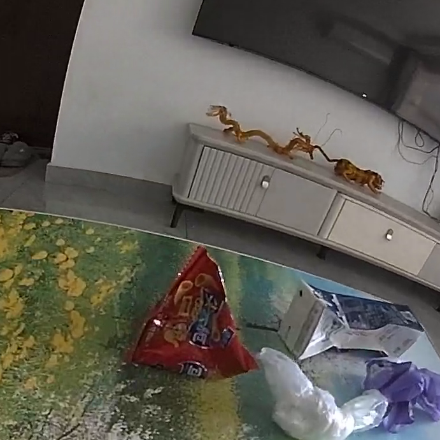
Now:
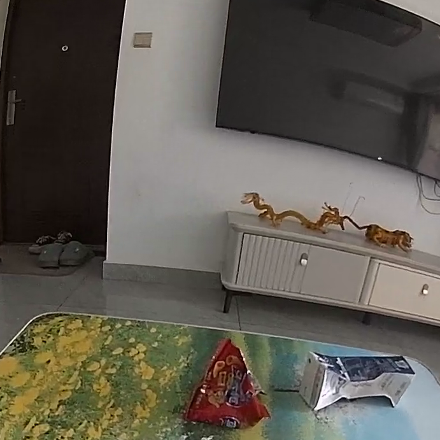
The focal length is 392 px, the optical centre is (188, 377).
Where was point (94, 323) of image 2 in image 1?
[16, 219]
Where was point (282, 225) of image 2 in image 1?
[247, 144]
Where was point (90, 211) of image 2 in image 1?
[41, 111]
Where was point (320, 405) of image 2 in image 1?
[306, 354]
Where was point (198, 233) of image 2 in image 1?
[154, 141]
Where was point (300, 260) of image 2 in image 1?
[262, 182]
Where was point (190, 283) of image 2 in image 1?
[138, 193]
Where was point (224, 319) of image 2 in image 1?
[172, 232]
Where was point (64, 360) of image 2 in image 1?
out of view
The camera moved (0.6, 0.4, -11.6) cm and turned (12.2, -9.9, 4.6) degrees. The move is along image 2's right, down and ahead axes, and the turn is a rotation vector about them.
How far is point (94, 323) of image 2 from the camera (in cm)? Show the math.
Match in image 1: (16, 219)
Lens distortion: too large to triangulate
Depth: about 52.0 cm
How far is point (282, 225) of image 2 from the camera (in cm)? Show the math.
Match in image 1: (247, 144)
Lens distortion: too large to triangulate
Depth: about 158.1 cm
